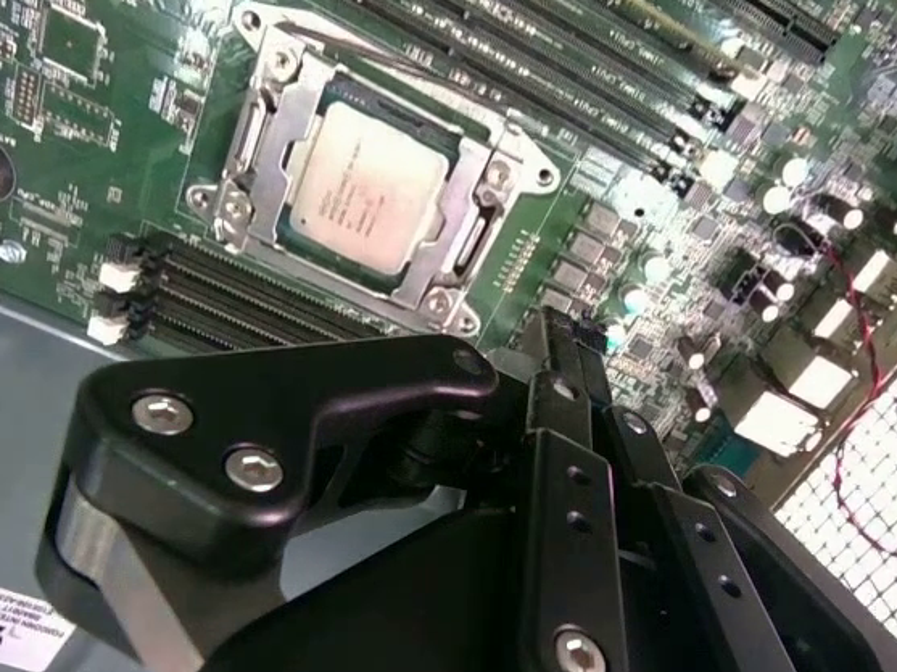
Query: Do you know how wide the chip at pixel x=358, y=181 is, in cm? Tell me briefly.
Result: Close to 4.0 centimeters.
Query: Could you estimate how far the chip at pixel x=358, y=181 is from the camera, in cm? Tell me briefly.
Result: Close to 19.1 centimeters.
